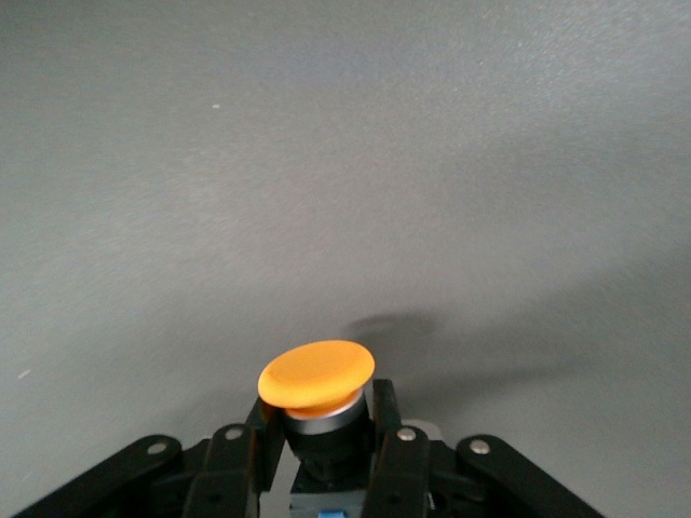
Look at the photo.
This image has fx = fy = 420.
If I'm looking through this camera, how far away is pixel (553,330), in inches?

Looks like 6.9 in.

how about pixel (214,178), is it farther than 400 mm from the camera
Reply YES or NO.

NO

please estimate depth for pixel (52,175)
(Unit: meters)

It's roughly 0.187 m from the lens.

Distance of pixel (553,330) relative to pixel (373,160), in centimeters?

They're about 10.4 cm apart.

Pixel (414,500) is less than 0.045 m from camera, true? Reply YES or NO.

NO

